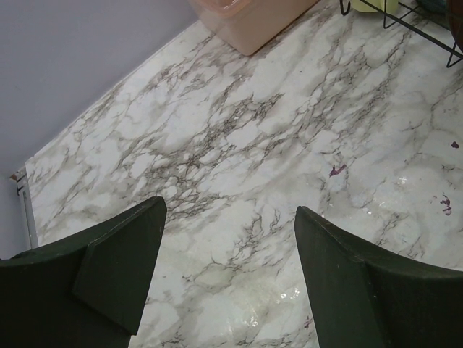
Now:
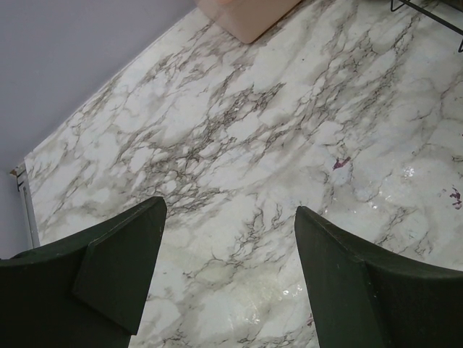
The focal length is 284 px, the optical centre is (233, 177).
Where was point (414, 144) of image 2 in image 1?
[406, 153]
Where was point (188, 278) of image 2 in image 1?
[187, 282]
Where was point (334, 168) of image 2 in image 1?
[330, 175]
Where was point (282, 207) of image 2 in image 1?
[280, 213]
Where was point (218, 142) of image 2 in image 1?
[218, 149]
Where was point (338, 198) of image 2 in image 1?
[334, 204]
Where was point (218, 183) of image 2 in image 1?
[217, 189]
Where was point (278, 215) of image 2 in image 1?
[276, 220]
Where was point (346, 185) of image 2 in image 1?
[341, 192]
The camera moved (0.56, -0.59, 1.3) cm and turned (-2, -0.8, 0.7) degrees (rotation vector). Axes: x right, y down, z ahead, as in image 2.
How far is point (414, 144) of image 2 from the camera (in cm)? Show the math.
In image 1: (406, 153)
Lens distortion: small
With the camera's turn undone = (406, 153) rotated by (2, 0.8, -0.7) degrees = (412, 141)
Parallax in y = 141 - 144 = -3 px, too small to triangulate
Estimated depth ≈ 35.8 cm
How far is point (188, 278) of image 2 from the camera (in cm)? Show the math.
In image 1: (187, 282)
Lens distortion: small
With the camera's turn undone = (187, 282) rotated by (2, 0.8, -0.7) degrees = (193, 271)
Parallax in y = 271 - 278 = -7 px, too small to triangulate
Estimated depth ≈ 40.9 cm
